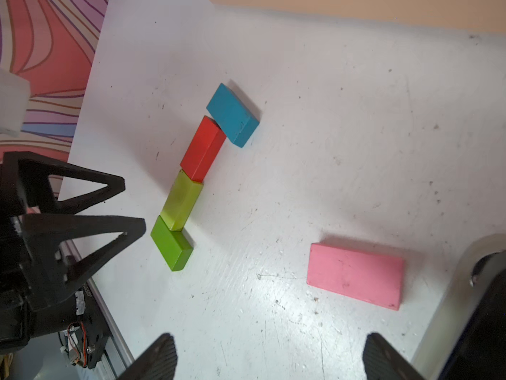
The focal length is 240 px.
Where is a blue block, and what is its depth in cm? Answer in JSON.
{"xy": [237, 121], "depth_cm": 22.9}
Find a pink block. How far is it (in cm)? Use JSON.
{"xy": [361, 275], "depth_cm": 15.7}
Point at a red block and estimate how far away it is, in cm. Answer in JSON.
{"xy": [208, 139], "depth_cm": 25.2}
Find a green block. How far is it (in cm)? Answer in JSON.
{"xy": [174, 248], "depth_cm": 26.8}
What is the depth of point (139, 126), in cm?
36.0
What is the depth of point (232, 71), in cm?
26.0
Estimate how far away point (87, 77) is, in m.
0.502
